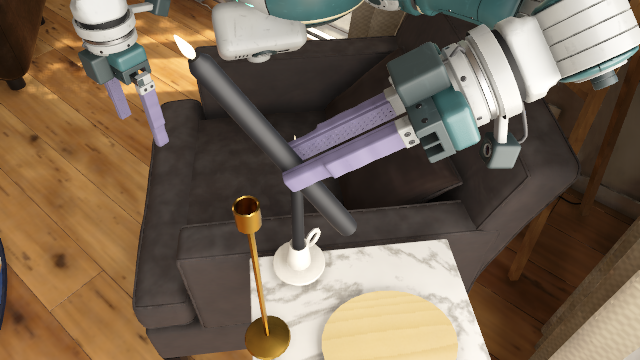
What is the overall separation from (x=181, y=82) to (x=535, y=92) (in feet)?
6.635

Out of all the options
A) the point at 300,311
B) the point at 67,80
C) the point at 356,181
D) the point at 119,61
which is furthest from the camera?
the point at 67,80

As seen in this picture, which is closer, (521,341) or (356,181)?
(356,181)

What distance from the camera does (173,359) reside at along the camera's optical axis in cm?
118.7

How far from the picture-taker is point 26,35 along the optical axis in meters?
2.026

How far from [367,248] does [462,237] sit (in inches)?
8.19

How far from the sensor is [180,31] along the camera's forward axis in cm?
242.6

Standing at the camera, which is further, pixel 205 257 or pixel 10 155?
pixel 10 155

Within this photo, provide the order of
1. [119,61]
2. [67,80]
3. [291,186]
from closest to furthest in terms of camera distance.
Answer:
[291,186] < [119,61] < [67,80]

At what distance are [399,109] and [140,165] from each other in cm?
161.4

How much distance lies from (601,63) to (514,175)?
0.554 metres

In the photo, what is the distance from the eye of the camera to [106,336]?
1.356 m

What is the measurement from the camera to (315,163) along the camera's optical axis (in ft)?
1.196

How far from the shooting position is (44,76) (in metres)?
2.158

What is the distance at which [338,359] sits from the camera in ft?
2.284

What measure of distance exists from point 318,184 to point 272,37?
1.280ft

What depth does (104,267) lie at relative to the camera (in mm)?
1505

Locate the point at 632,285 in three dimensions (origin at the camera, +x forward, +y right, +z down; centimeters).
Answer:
(67.0, 44.7, 15.1)

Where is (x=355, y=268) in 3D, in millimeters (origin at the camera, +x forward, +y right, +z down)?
(812, 62, 153)

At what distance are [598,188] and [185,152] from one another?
131.3cm

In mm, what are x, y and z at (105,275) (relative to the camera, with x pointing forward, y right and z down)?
(1486, -680, 303)

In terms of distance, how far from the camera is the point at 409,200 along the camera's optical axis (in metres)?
1.006

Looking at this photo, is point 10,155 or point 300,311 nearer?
point 300,311
